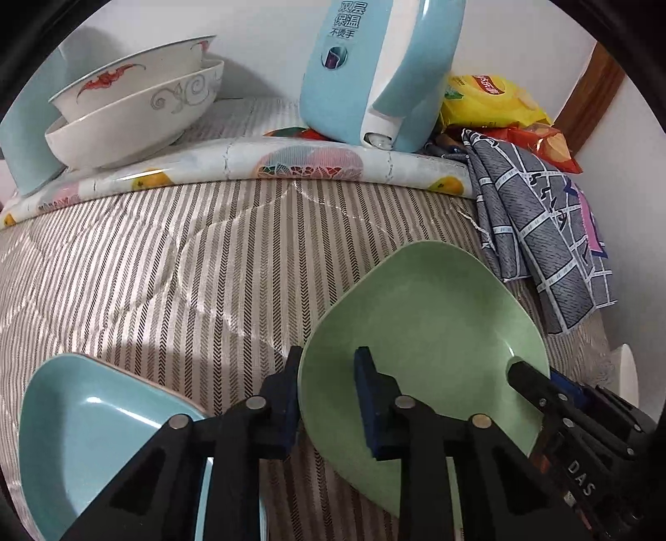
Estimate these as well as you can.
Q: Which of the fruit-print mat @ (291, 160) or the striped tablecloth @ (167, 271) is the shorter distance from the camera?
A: The striped tablecloth
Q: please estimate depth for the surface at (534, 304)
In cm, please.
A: 18 centimeters
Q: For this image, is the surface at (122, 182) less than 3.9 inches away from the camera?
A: No
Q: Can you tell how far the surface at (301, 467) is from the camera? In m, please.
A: 0.10 meters
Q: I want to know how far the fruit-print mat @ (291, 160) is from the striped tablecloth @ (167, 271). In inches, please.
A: 4 inches
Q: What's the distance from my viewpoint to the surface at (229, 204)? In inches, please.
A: 6 inches
